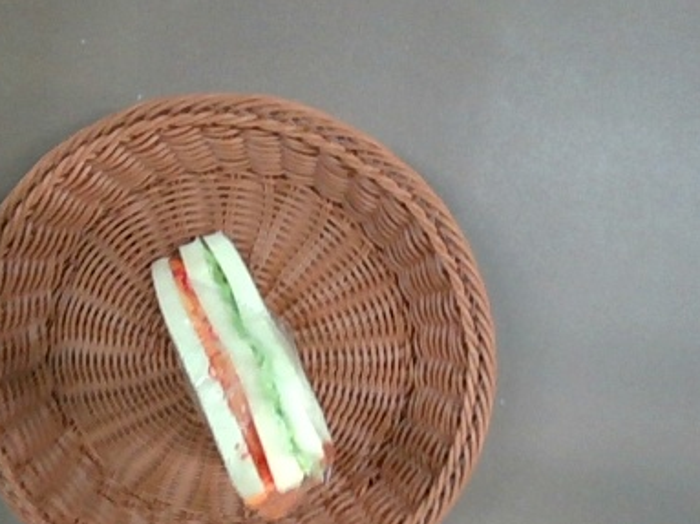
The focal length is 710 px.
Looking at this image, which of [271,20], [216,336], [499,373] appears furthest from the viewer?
[499,373]

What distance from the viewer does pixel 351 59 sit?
41.2 cm

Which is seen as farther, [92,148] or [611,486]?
[611,486]

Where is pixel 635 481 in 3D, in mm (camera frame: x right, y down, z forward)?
(177, 138, 452)

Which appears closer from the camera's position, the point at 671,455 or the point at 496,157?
the point at 496,157

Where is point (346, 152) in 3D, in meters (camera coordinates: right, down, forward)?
(-0.003, -0.053, 0.358)

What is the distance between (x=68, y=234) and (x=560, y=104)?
0.287 m

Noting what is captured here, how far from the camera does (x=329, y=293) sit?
408mm

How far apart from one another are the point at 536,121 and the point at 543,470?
211 millimetres

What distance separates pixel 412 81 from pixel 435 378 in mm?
168

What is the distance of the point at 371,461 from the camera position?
428 millimetres

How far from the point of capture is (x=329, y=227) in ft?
1.334

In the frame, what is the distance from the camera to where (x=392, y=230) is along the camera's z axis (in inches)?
15.41

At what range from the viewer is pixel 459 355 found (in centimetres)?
38.5

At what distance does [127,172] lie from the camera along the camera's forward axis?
0.379 meters

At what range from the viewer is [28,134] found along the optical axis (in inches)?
15.94

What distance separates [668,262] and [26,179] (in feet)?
1.190

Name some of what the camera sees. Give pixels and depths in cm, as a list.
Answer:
- sandwich (236, 371): 33.4 cm
- basket (48, 409): 40.5 cm
